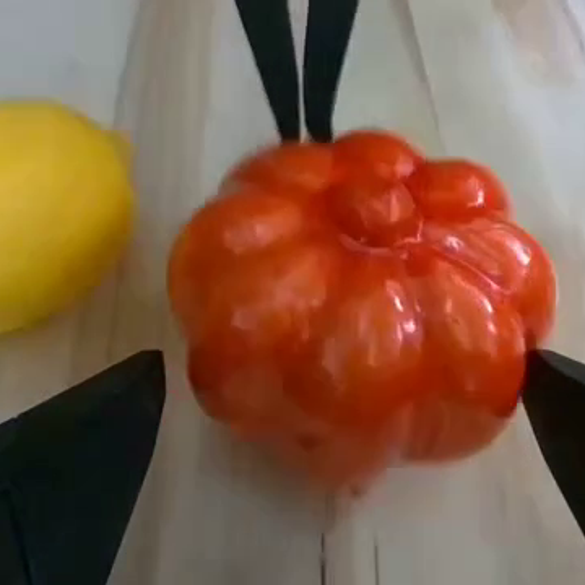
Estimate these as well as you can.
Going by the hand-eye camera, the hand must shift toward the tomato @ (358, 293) up.
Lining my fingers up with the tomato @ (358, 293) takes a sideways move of 0.2 centimeters left.
